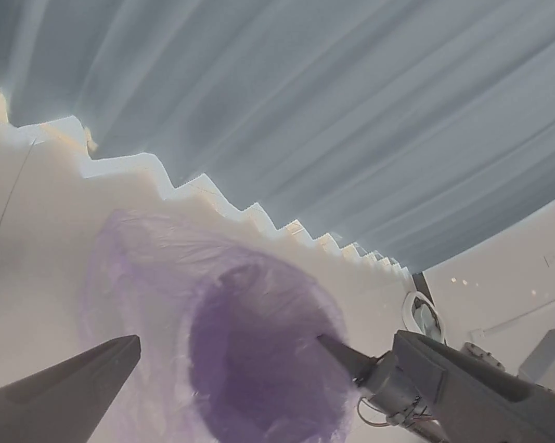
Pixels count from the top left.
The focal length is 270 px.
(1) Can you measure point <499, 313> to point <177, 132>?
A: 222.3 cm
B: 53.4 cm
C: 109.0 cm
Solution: A
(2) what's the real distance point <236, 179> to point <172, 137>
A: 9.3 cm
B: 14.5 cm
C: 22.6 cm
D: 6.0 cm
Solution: C
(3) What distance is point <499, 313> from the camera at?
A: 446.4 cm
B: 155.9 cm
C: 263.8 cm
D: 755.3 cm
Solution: B
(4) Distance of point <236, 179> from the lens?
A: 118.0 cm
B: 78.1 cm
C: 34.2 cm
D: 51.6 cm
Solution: B
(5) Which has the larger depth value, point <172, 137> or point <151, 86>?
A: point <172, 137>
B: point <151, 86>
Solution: A
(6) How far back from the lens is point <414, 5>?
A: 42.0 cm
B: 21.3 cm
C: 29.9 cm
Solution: A
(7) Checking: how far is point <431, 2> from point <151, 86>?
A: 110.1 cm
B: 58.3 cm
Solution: B
